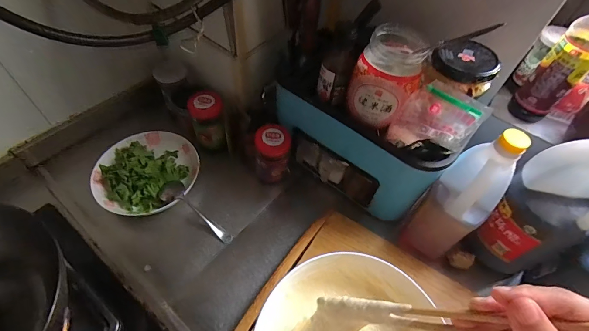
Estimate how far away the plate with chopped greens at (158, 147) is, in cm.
60.5
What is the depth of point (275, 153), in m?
0.570
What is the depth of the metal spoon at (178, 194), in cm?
54.9
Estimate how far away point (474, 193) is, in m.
0.434
